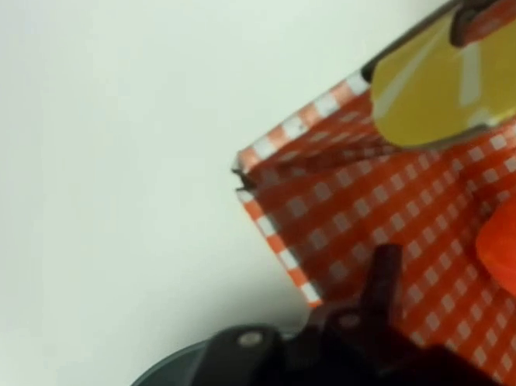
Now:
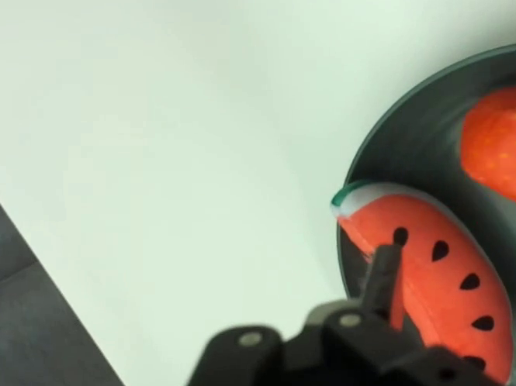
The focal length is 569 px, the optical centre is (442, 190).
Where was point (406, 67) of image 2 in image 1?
[176, 316]
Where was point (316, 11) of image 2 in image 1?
[87, 260]
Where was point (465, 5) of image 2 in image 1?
[226, 268]
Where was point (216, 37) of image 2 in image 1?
out of view
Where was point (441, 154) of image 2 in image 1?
out of view
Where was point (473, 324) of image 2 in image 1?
out of view
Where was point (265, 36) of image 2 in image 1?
[39, 278]
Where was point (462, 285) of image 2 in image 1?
out of view
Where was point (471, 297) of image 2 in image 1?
out of view
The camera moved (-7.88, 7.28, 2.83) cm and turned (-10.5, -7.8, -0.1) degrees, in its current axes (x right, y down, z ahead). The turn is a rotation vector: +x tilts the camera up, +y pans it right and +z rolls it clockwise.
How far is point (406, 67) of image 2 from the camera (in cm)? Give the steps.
Match in image 1: (176, 316)
Lens distortion: small
With the camera's turn undone = (176, 316) rotated by (10.5, 7.8, 0.1) degrees = (270, 206)
Parallax in y = 206 - 67 = 139 px
Pixels from centre = 206 - 190 = 16 px
Depth = (focal length * move down - pixels from centre * move ahead) / parallax = (569 * 7.28 - 16 * 2.83) / 139 = (4142.32 - 45.28) / 139 = 4097.04 / 139 = 29.5 cm
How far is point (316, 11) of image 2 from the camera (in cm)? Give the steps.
Match in image 1: (87, 260)
Lens distortion: small
With the camera's turn undone = (87, 260) rotated by (10.5, 7.8, 0.1) degrees = (188, 153)
Parallax in y = 153 - 11 = 142 px
Pixels from centre = 153 - 190 = -37 px
Depth = (focal length * move down - pixels from centre * move ahead) / parallax = (569 * 7.28 - (-37) * 2.83) / 142 = (4142.32 - (-104.71)) / 142 = 4247.03 / 142 = 29.9 cm
